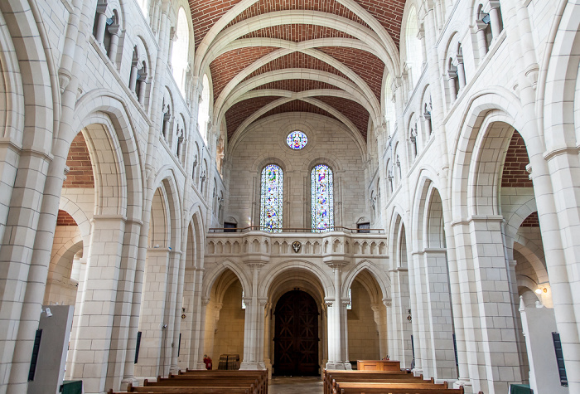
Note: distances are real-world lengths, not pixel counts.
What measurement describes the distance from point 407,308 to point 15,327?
1428 centimetres

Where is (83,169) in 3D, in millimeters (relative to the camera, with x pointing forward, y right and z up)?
(13062, -5883, 778)

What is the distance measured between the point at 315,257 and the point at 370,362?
5.18 metres

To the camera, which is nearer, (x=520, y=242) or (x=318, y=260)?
(x=520, y=242)

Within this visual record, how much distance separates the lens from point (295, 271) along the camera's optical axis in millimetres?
21484

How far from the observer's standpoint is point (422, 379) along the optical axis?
12.5 meters

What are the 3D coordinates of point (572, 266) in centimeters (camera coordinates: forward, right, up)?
(651, 400, -99)

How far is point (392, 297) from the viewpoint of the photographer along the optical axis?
1866 centimetres

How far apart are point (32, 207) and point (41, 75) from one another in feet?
6.74

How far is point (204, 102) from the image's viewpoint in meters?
20.3

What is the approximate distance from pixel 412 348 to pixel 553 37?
13.0 metres

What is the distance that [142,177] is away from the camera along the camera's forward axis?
11.8 meters

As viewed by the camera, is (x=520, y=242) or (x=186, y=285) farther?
(x=186, y=285)

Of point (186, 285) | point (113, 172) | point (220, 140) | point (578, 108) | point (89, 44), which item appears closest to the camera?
point (578, 108)

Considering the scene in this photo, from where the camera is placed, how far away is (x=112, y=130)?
10.5 metres

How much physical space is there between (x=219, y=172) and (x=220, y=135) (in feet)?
6.47

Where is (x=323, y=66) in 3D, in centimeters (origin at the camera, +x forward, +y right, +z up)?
(2188, 160, 620)

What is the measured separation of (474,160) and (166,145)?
8681 millimetres

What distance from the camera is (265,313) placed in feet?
69.2

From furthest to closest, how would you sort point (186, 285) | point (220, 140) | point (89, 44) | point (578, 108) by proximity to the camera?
point (220, 140) > point (186, 285) > point (89, 44) > point (578, 108)

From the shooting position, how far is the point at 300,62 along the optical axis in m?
21.8

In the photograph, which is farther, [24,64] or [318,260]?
[318,260]

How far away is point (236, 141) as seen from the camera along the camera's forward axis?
85.7 feet
